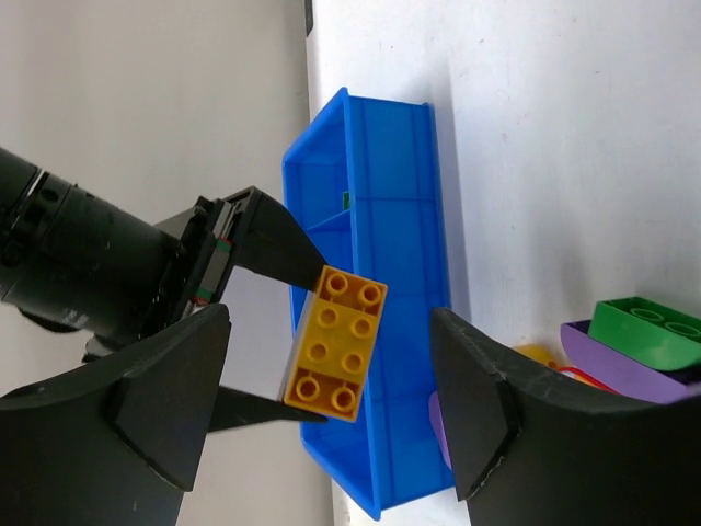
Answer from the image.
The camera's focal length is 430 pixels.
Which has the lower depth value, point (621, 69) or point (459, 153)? point (621, 69)
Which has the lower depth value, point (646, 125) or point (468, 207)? point (646, 125)
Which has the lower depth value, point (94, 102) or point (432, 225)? point (432, 225)
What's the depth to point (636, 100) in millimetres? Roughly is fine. ~217 millimetres
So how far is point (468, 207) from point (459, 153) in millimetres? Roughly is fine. ~45 millimetres
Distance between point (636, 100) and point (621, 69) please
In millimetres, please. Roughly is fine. ~20 millimetres
